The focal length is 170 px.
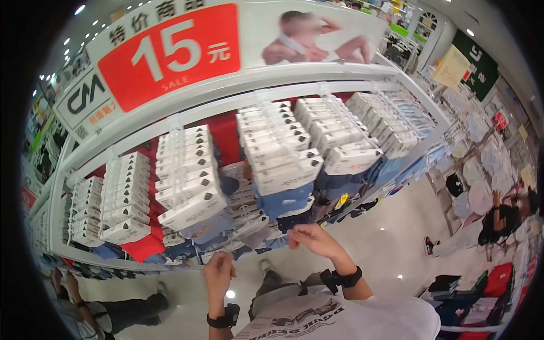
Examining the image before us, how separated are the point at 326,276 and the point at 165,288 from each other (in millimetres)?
1572

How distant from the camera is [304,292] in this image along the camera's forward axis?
0.462 meters

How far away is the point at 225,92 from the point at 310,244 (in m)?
0.381

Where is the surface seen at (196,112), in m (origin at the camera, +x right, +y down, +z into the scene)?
(-0.180, -0.129, 0.298)

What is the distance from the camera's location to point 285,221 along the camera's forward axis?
0.589 meters

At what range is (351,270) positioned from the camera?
342mm

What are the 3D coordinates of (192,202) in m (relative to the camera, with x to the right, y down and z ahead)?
(-0.151, 0.041, 0.251)

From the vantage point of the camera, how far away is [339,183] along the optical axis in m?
0.380

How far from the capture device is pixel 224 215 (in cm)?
34.1

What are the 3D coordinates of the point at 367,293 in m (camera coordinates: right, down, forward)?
(0.201, 0.287, 0.324)

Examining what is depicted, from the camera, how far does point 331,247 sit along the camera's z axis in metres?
0.352

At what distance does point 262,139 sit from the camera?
1.058 feet

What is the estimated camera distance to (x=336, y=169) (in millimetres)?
341

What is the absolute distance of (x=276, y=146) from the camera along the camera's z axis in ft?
1.052

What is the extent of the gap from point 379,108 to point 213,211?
493 mm

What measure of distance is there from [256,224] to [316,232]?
7.87 inches
